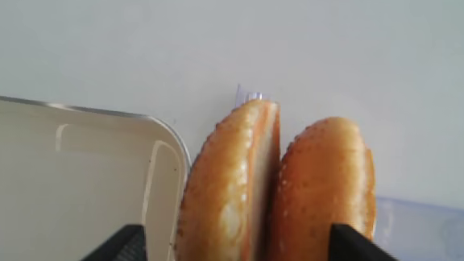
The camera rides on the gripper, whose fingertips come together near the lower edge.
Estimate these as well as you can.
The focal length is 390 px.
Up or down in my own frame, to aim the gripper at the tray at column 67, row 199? You'd move down.
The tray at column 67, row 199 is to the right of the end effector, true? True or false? false
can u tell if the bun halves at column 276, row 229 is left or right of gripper Right, that's it.
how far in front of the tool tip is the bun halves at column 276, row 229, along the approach About 0.017 metres, forward only.
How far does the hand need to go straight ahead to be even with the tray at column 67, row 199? That'd be 0.111 metres.
